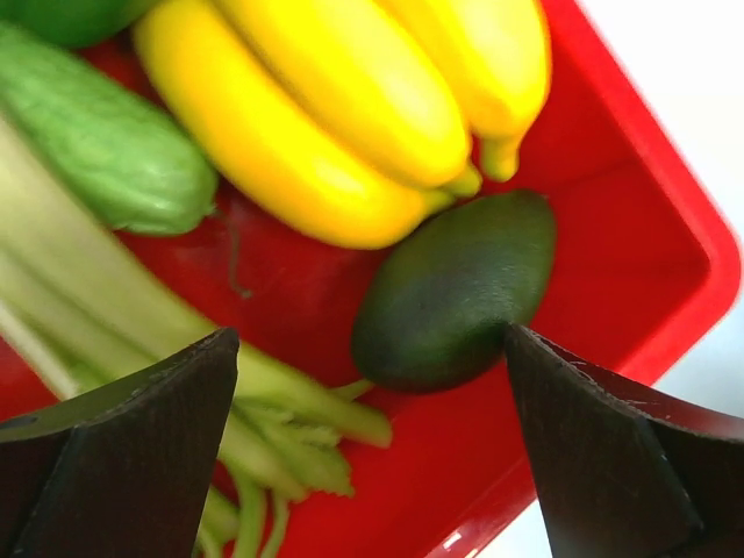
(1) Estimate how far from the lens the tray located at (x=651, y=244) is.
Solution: 15.5 centimetres
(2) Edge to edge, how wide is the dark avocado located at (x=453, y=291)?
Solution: 4.6 centimetres
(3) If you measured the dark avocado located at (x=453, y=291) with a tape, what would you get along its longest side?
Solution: 8.7 centimetres
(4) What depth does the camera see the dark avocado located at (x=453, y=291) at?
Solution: 14.0 centimetres
